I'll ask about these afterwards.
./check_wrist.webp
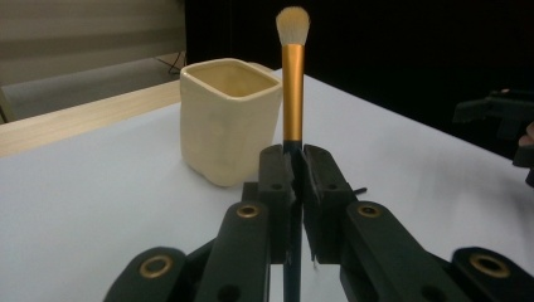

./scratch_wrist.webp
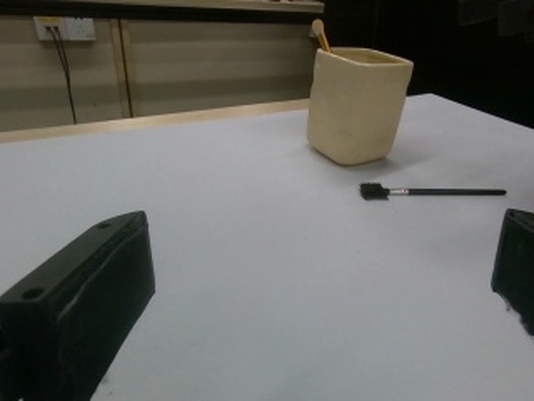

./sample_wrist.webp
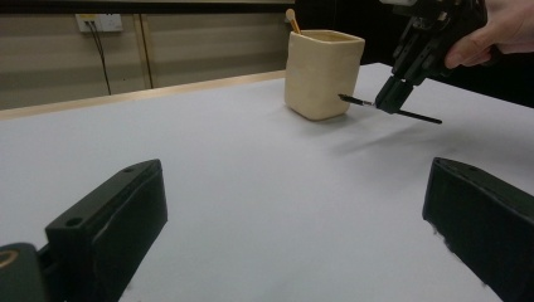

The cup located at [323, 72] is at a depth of 14 in.
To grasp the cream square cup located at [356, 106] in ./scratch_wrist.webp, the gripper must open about 4 in.
